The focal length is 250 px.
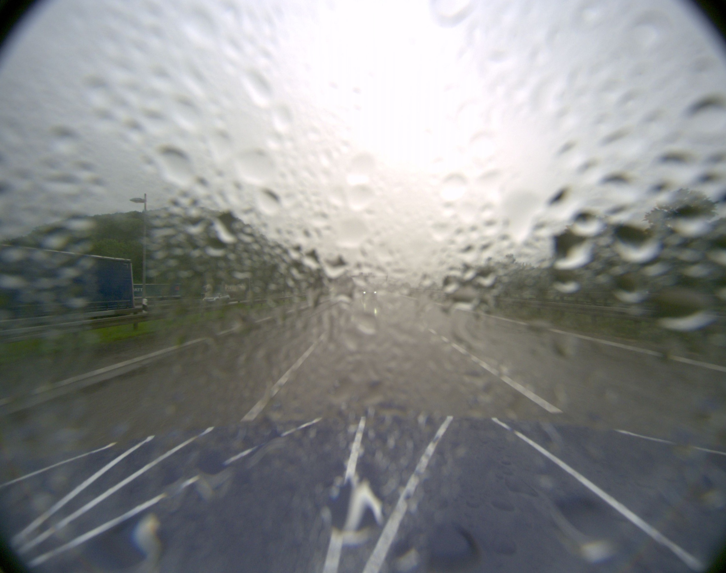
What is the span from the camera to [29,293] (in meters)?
11.5

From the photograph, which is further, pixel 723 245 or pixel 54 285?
pixel 723 245

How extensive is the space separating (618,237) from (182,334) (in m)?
47.6

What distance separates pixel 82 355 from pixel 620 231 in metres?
49.3

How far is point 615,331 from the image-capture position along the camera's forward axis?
8.18m

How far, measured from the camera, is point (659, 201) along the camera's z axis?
1029 inches

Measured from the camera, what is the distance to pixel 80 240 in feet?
258

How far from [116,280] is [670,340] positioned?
80.8 feet

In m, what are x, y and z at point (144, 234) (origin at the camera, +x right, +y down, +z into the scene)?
(-12.71, -3.19, 14.76)

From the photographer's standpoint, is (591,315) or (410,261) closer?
(410,261)

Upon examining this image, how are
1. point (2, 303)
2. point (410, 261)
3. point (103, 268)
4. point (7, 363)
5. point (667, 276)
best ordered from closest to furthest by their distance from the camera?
1. point (410, 261)
2. point (7, 363)
3. point (2, 303)
4. point (103, 268)
5. point (667, 276)

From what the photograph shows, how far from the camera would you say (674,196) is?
25.4 metres

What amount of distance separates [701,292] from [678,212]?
25.9ft

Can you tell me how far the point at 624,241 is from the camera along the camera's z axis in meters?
33.7

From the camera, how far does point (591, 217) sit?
116 feet

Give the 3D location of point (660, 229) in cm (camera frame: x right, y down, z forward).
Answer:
(3015, -610, 2601)

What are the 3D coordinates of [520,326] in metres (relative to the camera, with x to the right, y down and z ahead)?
(5.74, 1.38, 9.39)

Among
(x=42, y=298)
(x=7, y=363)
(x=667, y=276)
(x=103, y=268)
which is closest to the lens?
(x=7, y=363)

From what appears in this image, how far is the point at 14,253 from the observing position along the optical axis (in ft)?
36.2

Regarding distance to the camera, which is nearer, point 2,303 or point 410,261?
point 410,261

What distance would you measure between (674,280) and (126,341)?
41770 mm

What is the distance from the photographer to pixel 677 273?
24828 millimetres

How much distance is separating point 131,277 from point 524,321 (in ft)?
74.2
